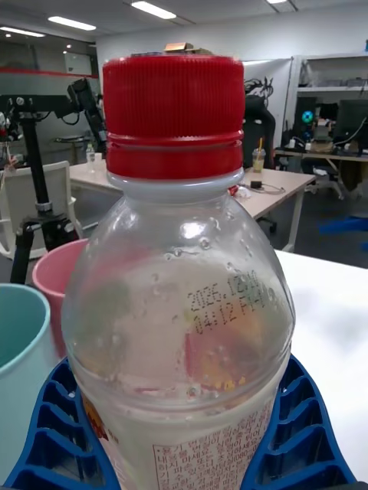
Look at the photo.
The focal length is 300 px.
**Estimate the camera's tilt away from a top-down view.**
approximately 68°

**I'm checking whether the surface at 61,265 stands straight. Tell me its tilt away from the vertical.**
approximately 5°

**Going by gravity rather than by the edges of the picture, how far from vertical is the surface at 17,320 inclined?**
approximately 1°

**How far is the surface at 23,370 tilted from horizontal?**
approximately 79°

